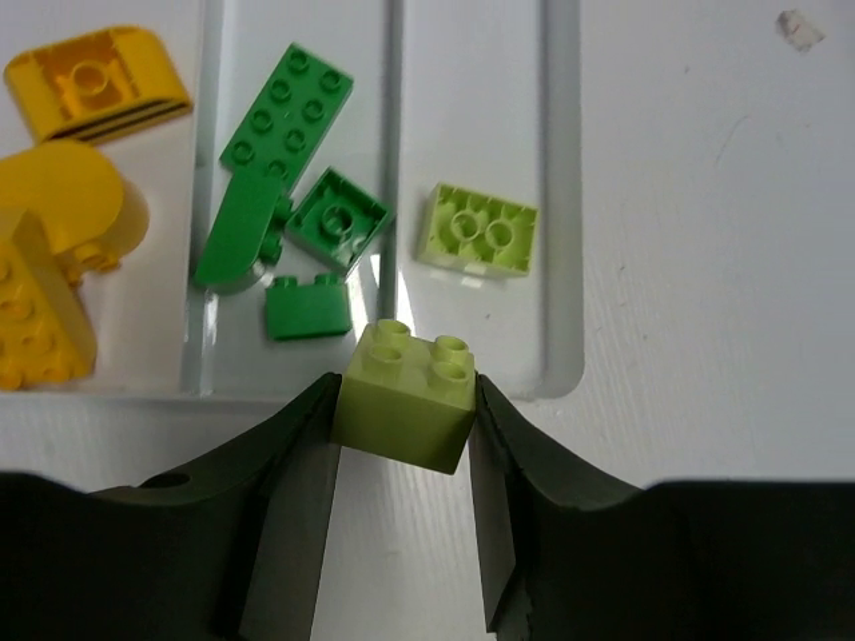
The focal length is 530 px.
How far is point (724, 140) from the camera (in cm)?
28.8
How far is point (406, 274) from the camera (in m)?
0.242
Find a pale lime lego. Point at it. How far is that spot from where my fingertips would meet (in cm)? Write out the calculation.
Where the fingertips would meet: at (405, 386), depth ≈ 14.9 cm
Pale lime lego: at (404, 393), depth ≈ 11.8 cm
Forward = object depth - fingertip depth = 11.8 - 14.9 = -3.1 cm
Right of the fingertips ≈ 0.1 cm
Down from the fingertips ≈ -0.2 cm
Total distance = sqrt(forward^2 + right^2 + down^2) = sqrt((-3.1)^2 + 0.1^2 + (-0.2)^2) = 3.1 cm
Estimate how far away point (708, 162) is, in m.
0.285
